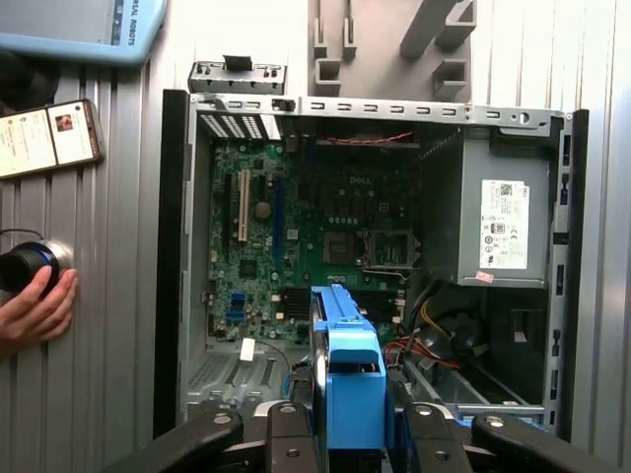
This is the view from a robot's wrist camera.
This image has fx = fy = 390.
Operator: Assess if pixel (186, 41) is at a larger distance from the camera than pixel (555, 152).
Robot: yes
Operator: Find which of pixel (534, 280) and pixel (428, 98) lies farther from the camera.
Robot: pixel (428, 98)
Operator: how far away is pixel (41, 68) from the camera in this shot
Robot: 480 millimeters
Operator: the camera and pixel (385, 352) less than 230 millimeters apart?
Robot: no
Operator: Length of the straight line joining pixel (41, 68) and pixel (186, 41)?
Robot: 181 millimeters
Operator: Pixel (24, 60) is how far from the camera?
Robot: 468 millimeters
